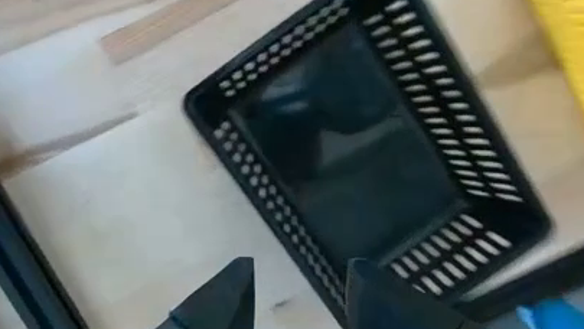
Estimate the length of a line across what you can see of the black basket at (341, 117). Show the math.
Real size: about 16.1 cm
Edge pixels: (284, 23), (470, 286)
Size in the image = sqrt((470 - 284)^2 + (286 - 23)^2) = 322 px
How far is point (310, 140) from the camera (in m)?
0.27
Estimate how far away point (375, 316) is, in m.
0.09
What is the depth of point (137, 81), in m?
0.25
